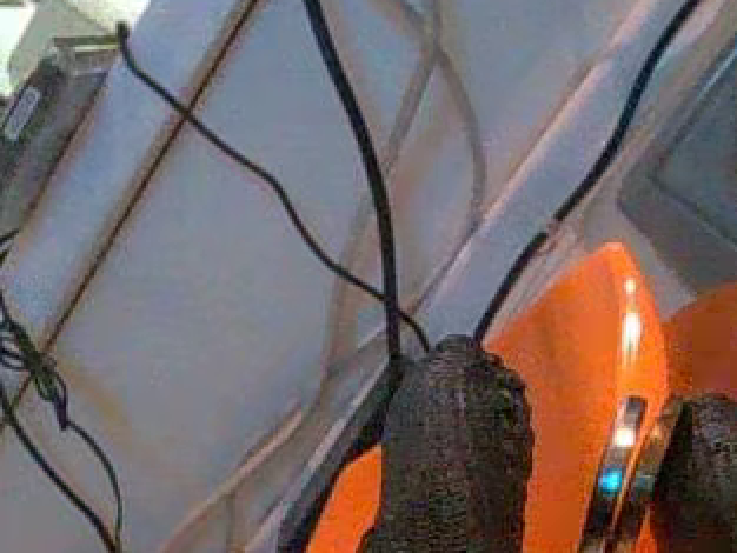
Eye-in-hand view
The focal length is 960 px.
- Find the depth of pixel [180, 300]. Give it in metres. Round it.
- Depth: 0.55 metres.
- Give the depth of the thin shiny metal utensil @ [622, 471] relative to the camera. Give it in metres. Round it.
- Around 0.09 metres.
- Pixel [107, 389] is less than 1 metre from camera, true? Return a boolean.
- true
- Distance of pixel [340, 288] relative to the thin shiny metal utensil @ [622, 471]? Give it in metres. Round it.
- My estimate is 0.45 metres.
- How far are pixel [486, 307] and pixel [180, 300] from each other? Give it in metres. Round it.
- It's about 0.17 metres.
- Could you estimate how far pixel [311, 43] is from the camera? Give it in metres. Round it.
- The camera is 0.50 metres from pixel [311, 43].
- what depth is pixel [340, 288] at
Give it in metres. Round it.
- That's 0.54 metres.
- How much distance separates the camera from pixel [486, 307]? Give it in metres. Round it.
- About 0.54 metres from the camera.
